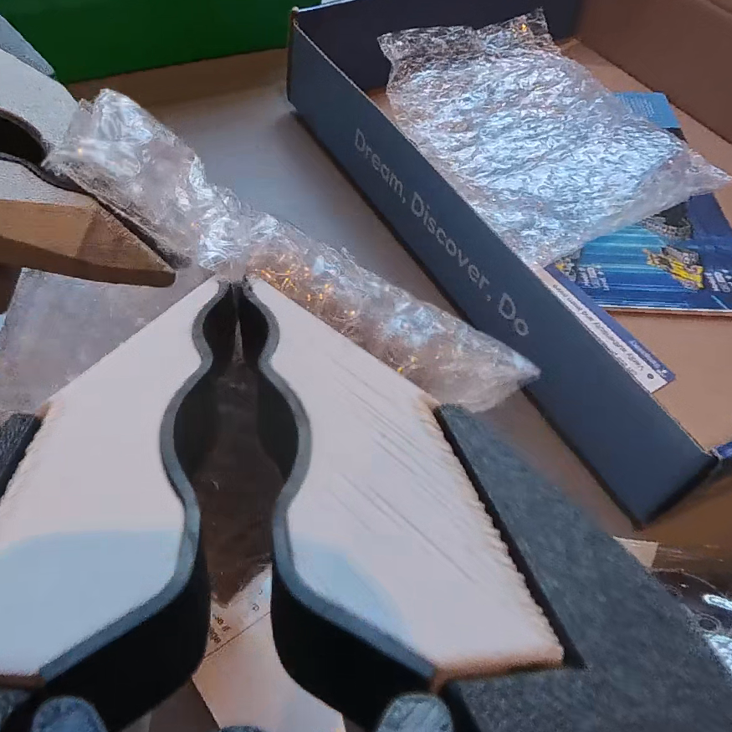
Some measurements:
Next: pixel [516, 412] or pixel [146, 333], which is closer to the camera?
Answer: Pixel [146, 333] is in front.
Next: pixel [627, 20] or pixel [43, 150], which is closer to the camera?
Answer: Pixel [43, 150] is in front.
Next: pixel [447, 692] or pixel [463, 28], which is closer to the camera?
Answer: Pixel [447, 692] is in front.
